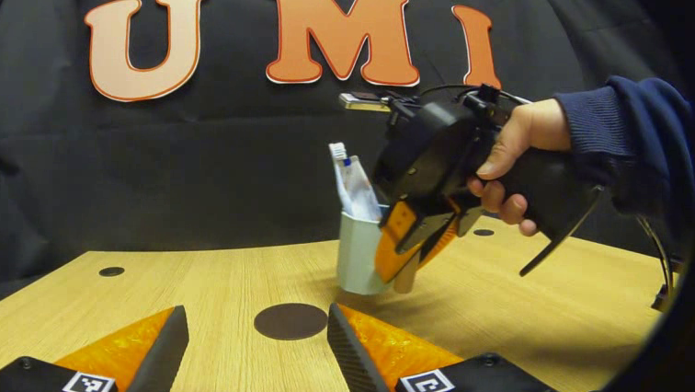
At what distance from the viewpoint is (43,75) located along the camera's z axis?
0.35 metres

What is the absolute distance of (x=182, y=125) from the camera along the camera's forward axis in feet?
1.78

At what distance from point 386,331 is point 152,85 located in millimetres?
661

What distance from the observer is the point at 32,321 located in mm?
195

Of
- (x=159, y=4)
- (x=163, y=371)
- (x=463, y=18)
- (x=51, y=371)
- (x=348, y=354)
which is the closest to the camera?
(x=51, y=371)

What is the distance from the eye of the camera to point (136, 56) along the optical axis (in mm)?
454

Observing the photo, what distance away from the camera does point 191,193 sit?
59.4 cm

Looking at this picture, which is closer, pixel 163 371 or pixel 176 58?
pixel 163 371

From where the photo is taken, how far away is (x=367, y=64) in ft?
2.14

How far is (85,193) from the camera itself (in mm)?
487

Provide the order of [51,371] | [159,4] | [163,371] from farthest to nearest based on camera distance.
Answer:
[159,4] → [163,371] → [51,371]

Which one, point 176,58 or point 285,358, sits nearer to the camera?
point 285,358

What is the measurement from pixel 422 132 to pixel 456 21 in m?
0.81

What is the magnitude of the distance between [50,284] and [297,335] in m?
0.48

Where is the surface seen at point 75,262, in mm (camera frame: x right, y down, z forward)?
(-596, 190, 440)

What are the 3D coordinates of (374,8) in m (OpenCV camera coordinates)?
(0.112, -0.530, 0.615)

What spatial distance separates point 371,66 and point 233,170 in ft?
1.44

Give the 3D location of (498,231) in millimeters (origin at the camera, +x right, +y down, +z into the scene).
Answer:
(440, 112, 756)

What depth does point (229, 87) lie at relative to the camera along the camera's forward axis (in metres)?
0.56

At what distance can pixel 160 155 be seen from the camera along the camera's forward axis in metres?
0.54

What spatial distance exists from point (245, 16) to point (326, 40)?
19.6 centimetres

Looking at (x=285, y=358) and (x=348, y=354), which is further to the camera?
(x=285, y=358)

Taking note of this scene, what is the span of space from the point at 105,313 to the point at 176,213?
0.34 meters
